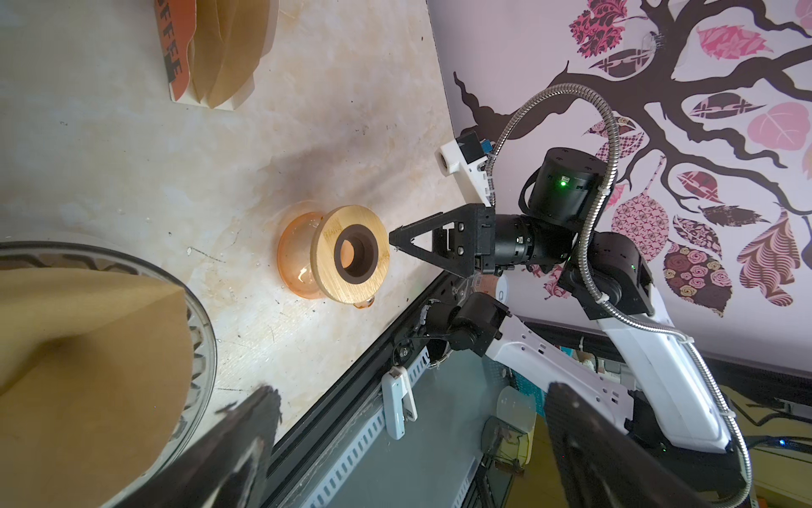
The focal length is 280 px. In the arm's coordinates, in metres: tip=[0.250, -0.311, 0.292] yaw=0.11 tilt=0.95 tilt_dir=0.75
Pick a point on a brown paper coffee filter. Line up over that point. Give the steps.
Brown paper coffee filter: pixel (94, 332)
Where the gripper would land: (194, 306)
Gap right in the picture ≈ -0.068 m
Gap up in the picture ≈ 0.012 m, after correcting for the viewing angle (in raw pixels, the point is below the landing spot)
Picture right, in the arm's axes = (cos(yaw), sin(yaw)) = (cos(0.11), sin(0.11)) = (0.994, 0.110)
Picture up, in the arm's axes = (-sin(yaw), cos(yaw)) = (-0.110, 0.994)
Move = gap right * picture right + gap up * picture up = -0.068 * (0.994, 0.110) + 0.012 * (-0.110, 0.994) = (-0.069, 0.004) m
Goal = tip + move = (0.250, -0.311) + (-0.069, 0.004) = (0.181, -0.307) m
Distance to move = sqrt((-0.069)^2 + 0.004^2) = 0.069 m
Already lined up (within 0.02 m)? 0.069 >= 0.02, so no
